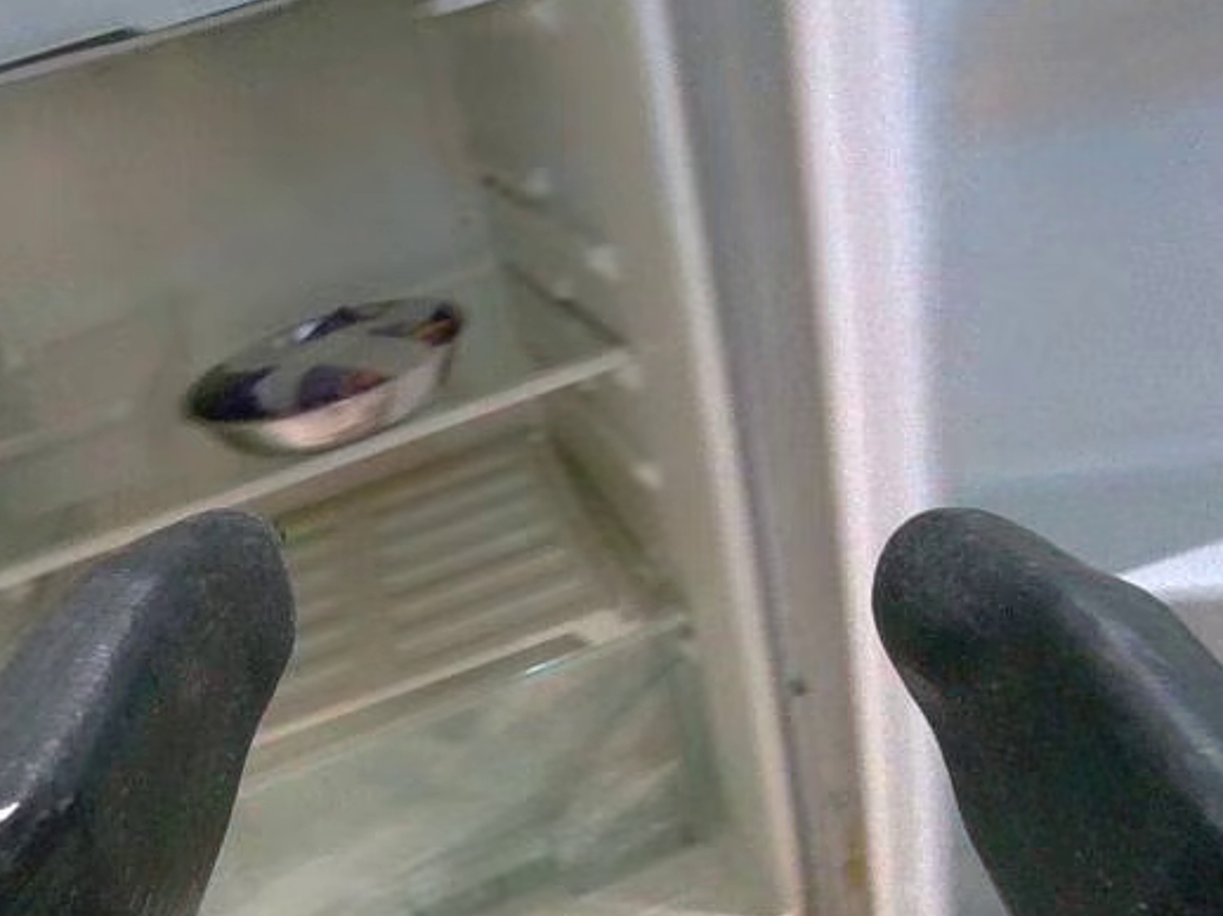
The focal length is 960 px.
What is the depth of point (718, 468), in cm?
46.5
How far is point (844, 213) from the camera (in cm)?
28.5
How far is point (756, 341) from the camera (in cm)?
39.3
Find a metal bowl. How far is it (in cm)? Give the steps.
Position in the image: (282, 407)
Edge pixels: (207, 426), (461, 331)
Size in the image = sqrt((461 - 207)^2 + (426 - 331)^2) = 271 px
Actual size ≈ 14.1 cm
Depth = focal length * actual size / size in the image = 960 * 14.1 / 271 = 49.9 cm
